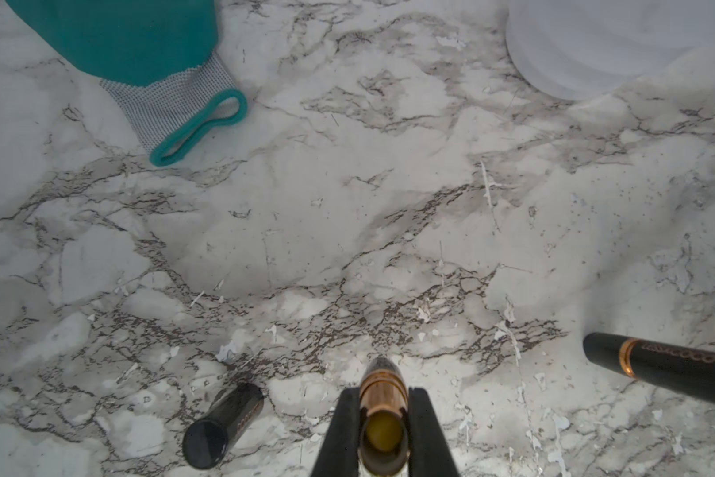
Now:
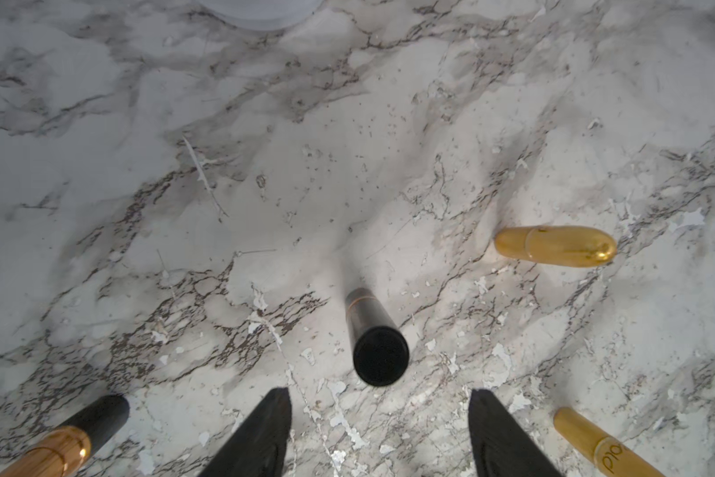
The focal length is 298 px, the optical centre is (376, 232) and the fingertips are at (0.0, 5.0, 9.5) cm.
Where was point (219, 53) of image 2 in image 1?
[521, 107]
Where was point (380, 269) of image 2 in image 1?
[620, 320]
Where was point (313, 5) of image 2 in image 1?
[608, 89]
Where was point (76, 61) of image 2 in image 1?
[421, 88]
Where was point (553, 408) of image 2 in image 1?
out of view
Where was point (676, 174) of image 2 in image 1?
out of view
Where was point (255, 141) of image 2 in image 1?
[534, 178]
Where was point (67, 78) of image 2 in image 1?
[412, 98]
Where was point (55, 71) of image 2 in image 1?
[406, 92]
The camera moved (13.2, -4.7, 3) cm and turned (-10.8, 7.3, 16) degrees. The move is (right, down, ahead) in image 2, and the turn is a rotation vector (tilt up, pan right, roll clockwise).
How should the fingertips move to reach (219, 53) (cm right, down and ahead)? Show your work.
Match in image 1: (521, 107)
Lens distortion: small
Corrected for the turn = (521, 107) rotated by (10.8, -7.3, -16) degrees = (441, 9)
Parallax in x = 441 - 219 = 222 px
Pixels from centre = 441 - 376 = 65 px
Depth = (focal length * move right - pixels from centre * move ahead) / parallax = (298 * 13.2 - 65 * 3) / 222 = (3933.6 - 195) / 222 = 3738.6 / 222 = 16.8 cm
Right of the camera ≈ -8.9 cm
Down from the camera ≈ -9.4 cm
Offset = (right, down, depth) - fingertips = (-8.9, -9.4, 16.8) - (0.0, 5.0, 9.5) = (-8.9, -14.4, 7.3) cm
Between the fingers? no
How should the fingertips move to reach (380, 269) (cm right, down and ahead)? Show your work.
Match in image 1: (620, 320)
Lens distortion: small
Corrected for the turn = (620, 320) rotated by (10.8, -7.3, -16) degrees = (565, 199)
Parallax in x = 565 - 380 = 185 px
Pixels from centre = 565 - 376 = 189 px
Depth = (focal length * move right - pixels from centre * move ahead) / parallax = (298 * 13.2 - 189 * 3) / 185 = (3933.6 - 567) / 185 = 3366.6 / 185 = 18.2 cm
Right of the camera ≈ 0.2 cm
Down from the camera ≈ 2.1 cm
Offset = (right, down, depth) - fingertips = (0.2, 2.1, 18.2) - (0.0, 5.0, 9.5) = (0.2, -2.9, 8.7) cm
Between the fingers? no
